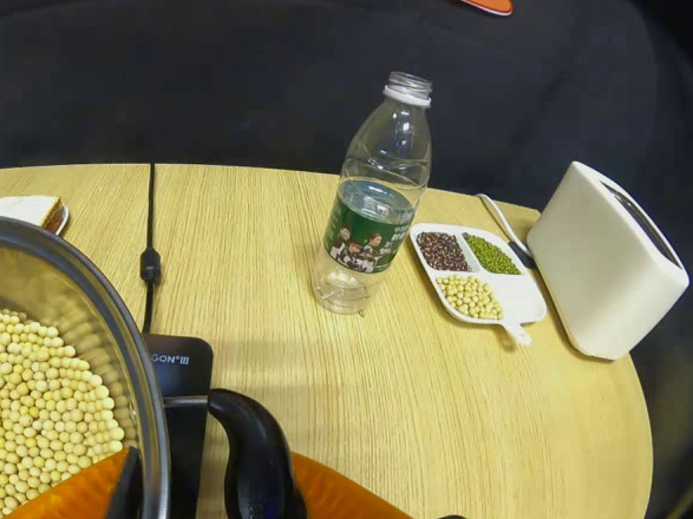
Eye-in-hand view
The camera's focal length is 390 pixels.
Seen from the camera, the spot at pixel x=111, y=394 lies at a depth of 0.142 meters.
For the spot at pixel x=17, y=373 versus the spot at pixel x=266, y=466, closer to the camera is the spot at pixel x=266, y=466.
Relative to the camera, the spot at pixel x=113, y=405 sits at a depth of 0.140 meters.
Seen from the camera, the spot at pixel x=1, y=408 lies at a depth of 0.113 meters.
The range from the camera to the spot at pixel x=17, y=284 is 0.143 meters.
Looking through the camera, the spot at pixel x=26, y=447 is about 0.107 meters away.
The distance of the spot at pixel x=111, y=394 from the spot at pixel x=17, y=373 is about 0.059 meters.
